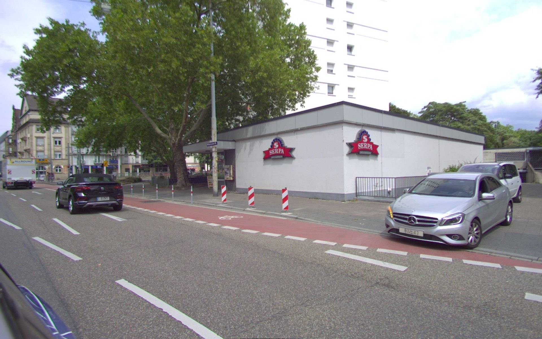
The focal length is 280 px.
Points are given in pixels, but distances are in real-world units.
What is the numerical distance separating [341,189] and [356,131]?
110 inches

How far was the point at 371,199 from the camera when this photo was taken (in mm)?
12422

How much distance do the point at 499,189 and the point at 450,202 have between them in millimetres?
1435

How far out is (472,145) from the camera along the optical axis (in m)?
24.8

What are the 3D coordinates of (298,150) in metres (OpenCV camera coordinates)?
(1.67, -0.94, 15.00)

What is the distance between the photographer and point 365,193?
13.6m

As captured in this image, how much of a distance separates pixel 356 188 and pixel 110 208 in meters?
10.8

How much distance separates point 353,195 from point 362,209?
285 centimetres

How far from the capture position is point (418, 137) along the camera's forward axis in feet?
58.3

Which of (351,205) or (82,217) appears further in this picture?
(351,205)

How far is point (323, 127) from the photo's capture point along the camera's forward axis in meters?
13.7

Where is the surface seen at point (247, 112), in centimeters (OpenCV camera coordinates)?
(-166, -480, 2467)

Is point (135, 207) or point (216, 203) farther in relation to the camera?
point (216, 203)

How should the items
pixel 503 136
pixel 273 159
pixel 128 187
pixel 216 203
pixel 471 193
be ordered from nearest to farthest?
pixel 471 193 → pixel 128 187 → pixel 216 203 → pixel 273 159 → pixel 503 136

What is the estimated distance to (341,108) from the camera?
12.7 metres

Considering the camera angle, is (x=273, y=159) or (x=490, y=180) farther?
(x=273, y=159)

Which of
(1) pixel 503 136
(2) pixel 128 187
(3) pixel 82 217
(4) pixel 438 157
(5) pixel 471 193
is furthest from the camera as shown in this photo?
(1) pixel 503 136

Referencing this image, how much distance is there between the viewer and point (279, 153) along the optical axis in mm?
16059

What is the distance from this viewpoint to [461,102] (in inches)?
2473

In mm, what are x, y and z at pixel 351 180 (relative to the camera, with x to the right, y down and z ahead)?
(3927, 524, 13048)

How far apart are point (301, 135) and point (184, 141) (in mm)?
12948

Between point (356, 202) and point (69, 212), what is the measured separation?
11057 millimetres

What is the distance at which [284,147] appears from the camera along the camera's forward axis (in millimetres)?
15679
